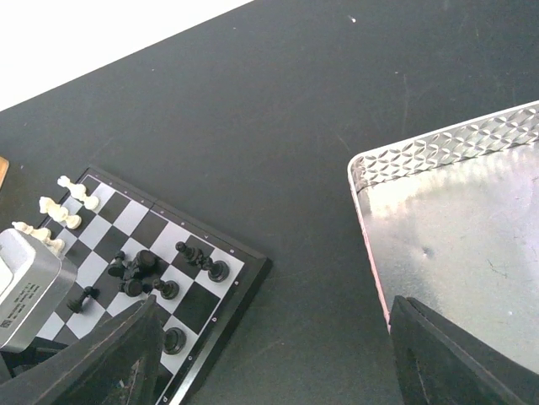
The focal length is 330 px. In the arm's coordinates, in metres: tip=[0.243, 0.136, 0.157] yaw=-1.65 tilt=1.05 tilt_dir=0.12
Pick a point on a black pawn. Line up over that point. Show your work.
Black pawn: pixel (174, 337)
Going straight down, the gripper lands at: (350, 369)
Offset right in the picture ≈ -0.121 m
Offset up in the picture ≈ 0.022 m
Picture right, in the arm's axes = (cos(yaw), sin(yaw)) = (cos(-1.65), sin(-1.65)) = (-0.079, -0.997)
Picture up, in the arm's axes = (-sin(yaw), cos(yaw)) = (0.997, -0.079)
Move = offset right × picture right + offset up × picture up = -0.121 × (-0.079, -0.997) + 0.022 × (0.997, -0.079) = (0.031, 0.119) m
New position = tip + move = (0.243, 0.136) + (0.031, 0.119) = (0.274, 0.255) m
Distance to move = √(0.031² + 0.119²) = 0.123 m
Already lined up (within 0.02 m)? 0.123 ≥ 0.02, so no
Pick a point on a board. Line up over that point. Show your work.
Board: pixel (130, 223)
Going straight down, the gripper lands at: (350, 369)
Offset right in the picture ≈ -0.198 m
Offset up in the picture ≈ 0.137 m
Picture right, in the arm's axes = (cos(yaw), sin(yaw)) = (cos(-1.65), sin(-1.65)) = (-0.079, -0.997)
Picture up, in the arm's axes = (-sin(yaw), cos(yaw)) = (0.997, -0.079)
Move = offset right × picture right + offset up × picture up = -0.198 × (-0.079, -0.997) + 0.137 × (0.997, -0.079) = (0.152, 0.187) m
New position = tip + move = (0.243, 0.136) + (0.152, 0.187) = (0.395, 0.323) m
Distance to move = √(0.152² + 0.187²) = 0.241 m
Already lined up (within 0.02 m)? 0.241 ≥ 0.02, so no
